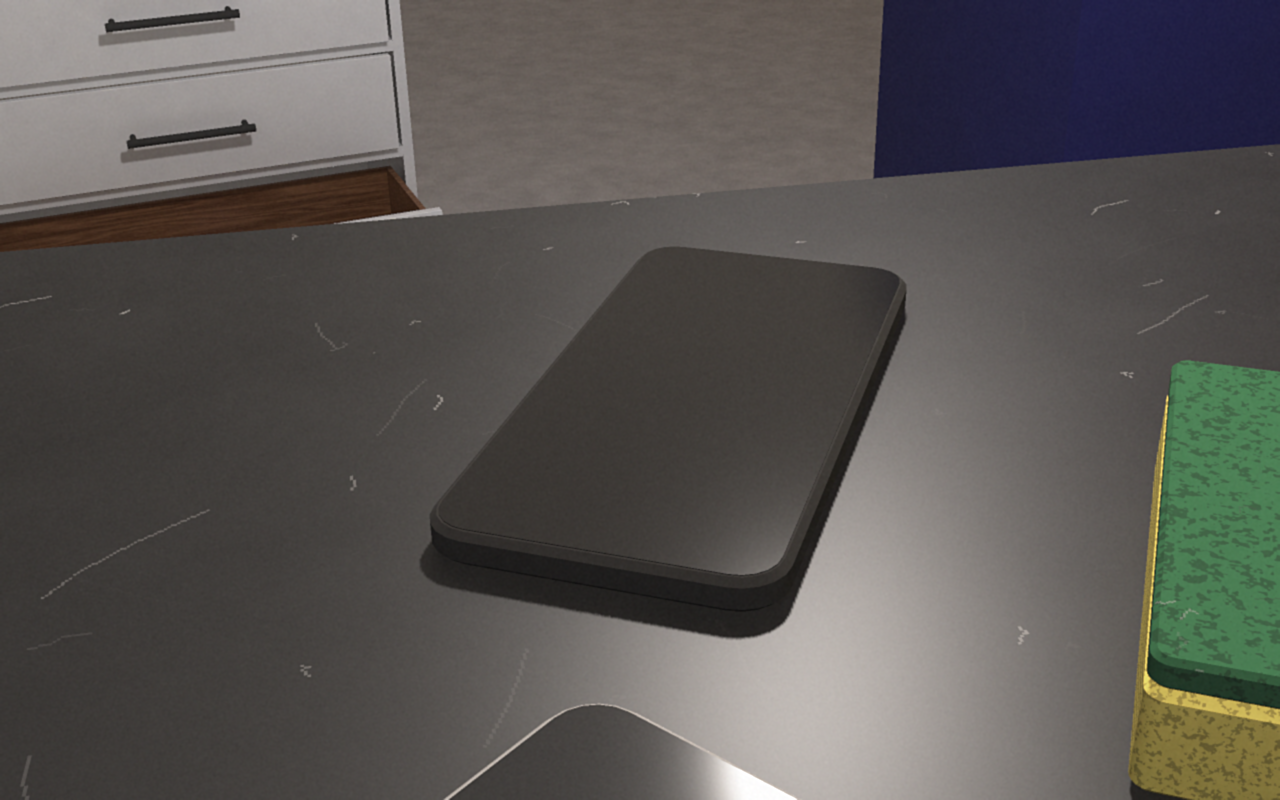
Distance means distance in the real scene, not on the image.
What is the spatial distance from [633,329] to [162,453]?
0.118 meters

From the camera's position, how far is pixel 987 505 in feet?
1.051

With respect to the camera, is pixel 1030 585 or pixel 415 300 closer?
pixel 1030 585

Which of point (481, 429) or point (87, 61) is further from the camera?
point (87, 61)

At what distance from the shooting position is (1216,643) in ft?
0.762

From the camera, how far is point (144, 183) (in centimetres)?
199.1

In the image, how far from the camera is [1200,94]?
1530mm

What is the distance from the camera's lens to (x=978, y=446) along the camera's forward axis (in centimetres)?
34.2

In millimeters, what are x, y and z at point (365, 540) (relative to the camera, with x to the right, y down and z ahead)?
(-57, 29, 313)

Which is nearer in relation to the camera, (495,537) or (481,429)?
(495,537)

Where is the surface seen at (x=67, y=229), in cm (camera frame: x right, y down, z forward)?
(-77.4, -23.0, 202.8)

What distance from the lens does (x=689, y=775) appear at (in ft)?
0.777

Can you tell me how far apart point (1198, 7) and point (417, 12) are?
2953mm

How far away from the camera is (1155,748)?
0.237 metres

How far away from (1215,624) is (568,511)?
127 millimetres

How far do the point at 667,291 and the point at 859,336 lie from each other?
0.056 m

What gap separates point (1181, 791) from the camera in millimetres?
239
